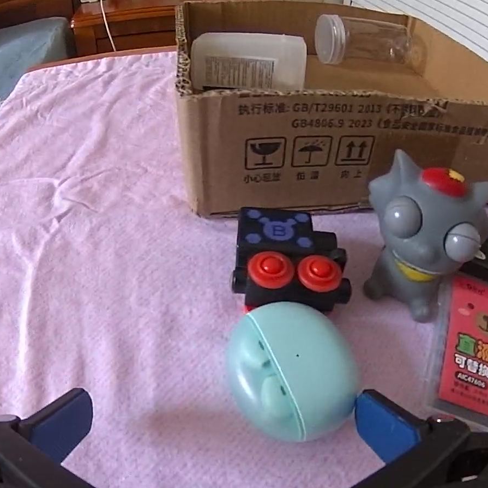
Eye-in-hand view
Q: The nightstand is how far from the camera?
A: The nightstand has a depth from the camera of 737 mm.
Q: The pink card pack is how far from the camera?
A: The pink card pack has a depth from the camera of 162 mm.
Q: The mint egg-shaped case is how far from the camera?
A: The mint egg-shaped case has a depth from the camera of 141 mm.
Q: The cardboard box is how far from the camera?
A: The cardboard box has a depth from the camera of 192 mm.
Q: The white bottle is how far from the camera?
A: The white bottle has a depth from the camera of 251 mm.
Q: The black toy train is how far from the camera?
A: The black toy train has a depth from the camera of 169 mm.
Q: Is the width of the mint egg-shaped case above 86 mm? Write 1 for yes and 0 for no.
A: 0
